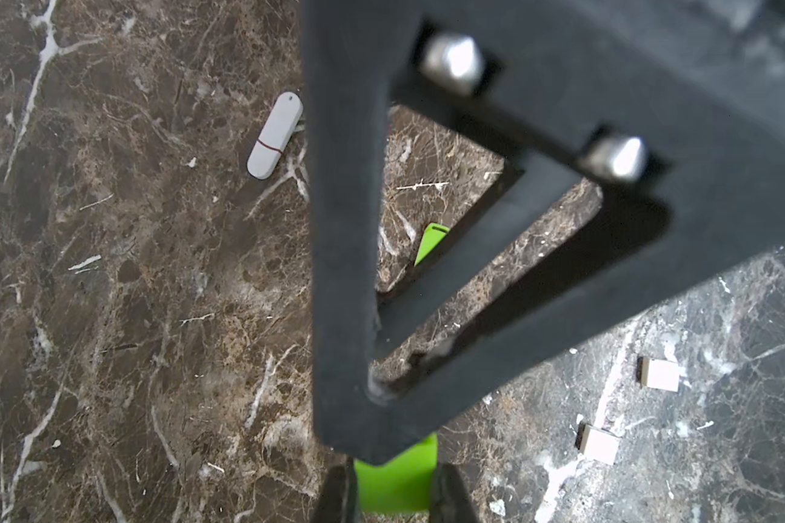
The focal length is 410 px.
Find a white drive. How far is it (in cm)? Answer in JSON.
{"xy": [276, 134], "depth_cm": 28.1}
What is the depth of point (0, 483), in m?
0.287
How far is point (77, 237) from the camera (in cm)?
29.8
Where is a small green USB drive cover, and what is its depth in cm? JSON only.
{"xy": [397, 480], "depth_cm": 9.0}
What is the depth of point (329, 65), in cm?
4.5
